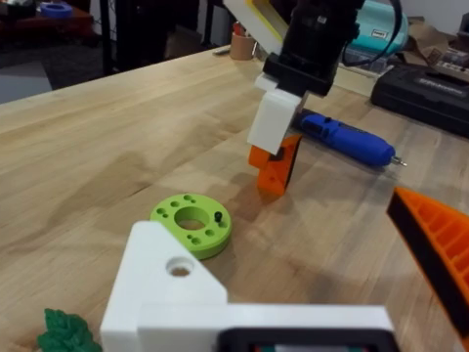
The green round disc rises 2.7 centimetres from the table.
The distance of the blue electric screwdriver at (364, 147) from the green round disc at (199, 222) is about 30.2 centimetres.
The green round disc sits 40.0 centimetres from the camera.
